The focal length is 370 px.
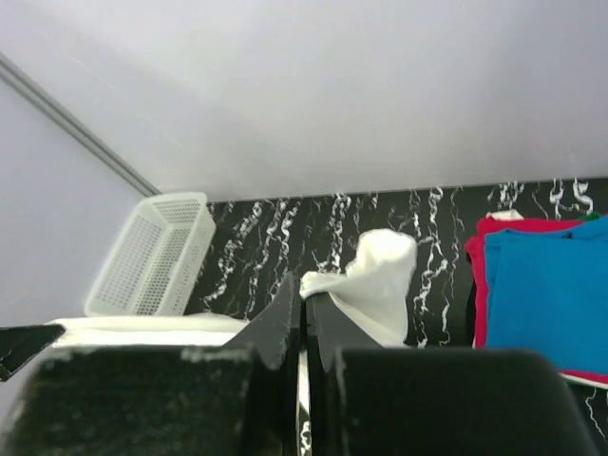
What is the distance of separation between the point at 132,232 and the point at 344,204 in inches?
22.95

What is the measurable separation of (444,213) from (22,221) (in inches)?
35.12

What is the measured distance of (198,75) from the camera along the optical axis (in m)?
0.665

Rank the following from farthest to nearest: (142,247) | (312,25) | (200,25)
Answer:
(142,247), (200,25), (312,25)

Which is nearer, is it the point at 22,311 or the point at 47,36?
the point at 47,36

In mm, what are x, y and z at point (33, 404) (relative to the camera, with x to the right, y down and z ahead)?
(-23, 15, 31)

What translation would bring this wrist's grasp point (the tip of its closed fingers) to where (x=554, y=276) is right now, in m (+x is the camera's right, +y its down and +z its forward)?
(0.329, 0.040, 0.340)

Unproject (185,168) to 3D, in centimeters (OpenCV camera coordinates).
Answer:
(-31.0, -16.1, 94.3)

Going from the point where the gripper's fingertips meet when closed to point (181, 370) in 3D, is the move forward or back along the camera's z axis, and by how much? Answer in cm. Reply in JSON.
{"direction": "back", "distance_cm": 11.6}

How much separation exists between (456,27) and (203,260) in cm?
74.9

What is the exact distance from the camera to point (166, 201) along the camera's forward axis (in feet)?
3.310

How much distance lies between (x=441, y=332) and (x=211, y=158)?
0.624 metres

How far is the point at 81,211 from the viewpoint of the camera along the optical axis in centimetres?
90.0

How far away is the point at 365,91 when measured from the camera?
0.622 m

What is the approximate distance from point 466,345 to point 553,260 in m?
0.202

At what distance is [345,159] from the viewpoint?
786mm

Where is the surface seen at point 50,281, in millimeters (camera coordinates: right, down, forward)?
(-585, 113, 839)

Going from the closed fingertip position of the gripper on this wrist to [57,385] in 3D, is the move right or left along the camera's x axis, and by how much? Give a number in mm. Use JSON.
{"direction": "left", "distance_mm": 20}

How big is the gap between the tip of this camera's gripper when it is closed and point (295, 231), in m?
0.745

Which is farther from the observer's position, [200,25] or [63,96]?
[63,96]

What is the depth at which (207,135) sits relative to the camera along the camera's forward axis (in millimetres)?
807

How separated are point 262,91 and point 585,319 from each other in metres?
0.595

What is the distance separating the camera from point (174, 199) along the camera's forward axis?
990 millimetres

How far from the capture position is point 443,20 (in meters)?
0.493

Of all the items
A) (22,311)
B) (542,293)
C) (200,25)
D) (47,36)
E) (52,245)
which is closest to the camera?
(542,293)

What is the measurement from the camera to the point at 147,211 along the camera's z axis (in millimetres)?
1044
